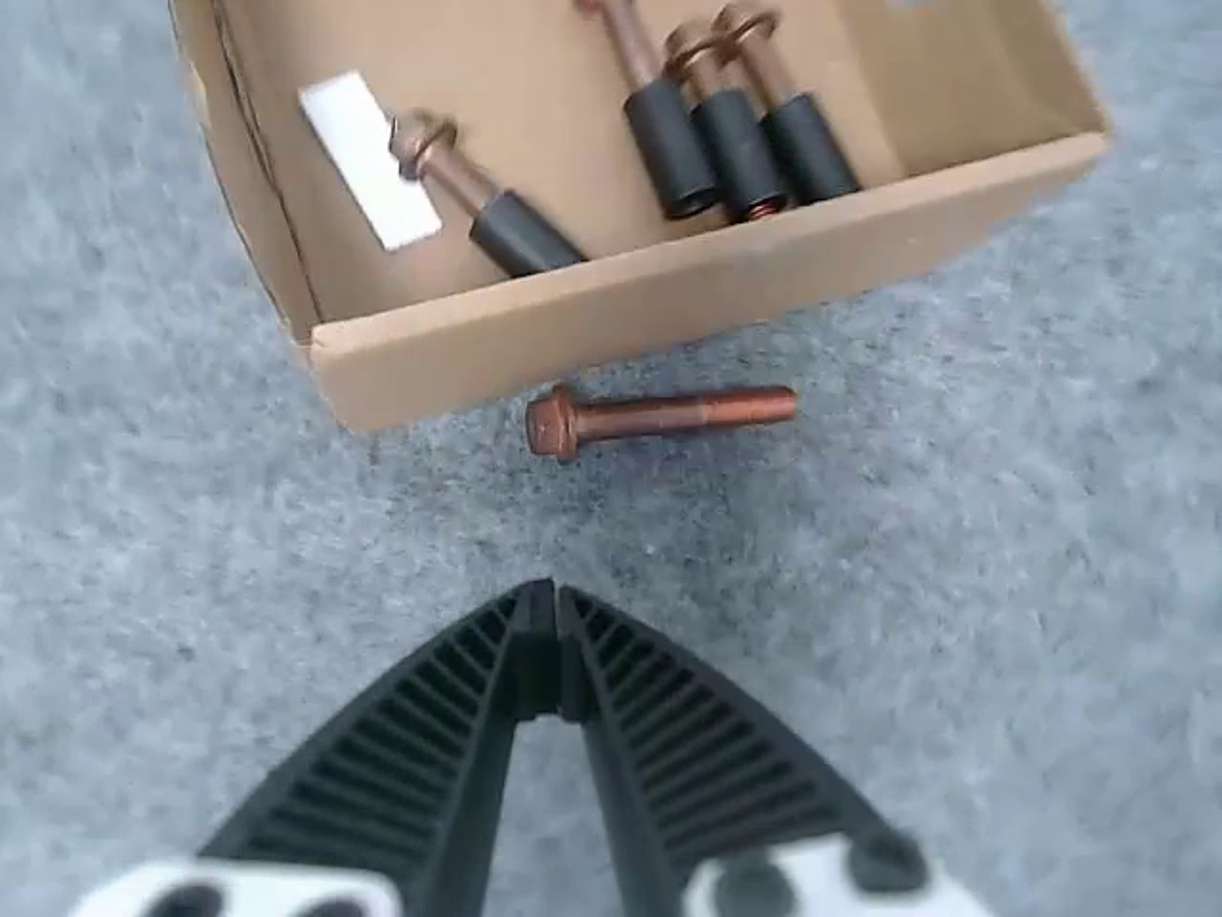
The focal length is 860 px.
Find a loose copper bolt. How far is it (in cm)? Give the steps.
Location: (659, 413)
Opposite edges: (526, 423), (772, 423)
Size in the image = 772 - 526 = 246 px
Actual size ≈ 6.9 cm
Depth = focal length · actual size / size in the image = 860 · 6.9 / 246 = 24.1 cm
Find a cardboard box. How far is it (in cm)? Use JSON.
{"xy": [669, 308], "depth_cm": 20.2}
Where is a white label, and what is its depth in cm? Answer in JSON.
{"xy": [367, 134], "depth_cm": 23.7}
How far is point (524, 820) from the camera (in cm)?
21.3
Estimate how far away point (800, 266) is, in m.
0.206
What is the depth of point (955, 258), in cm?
26.7
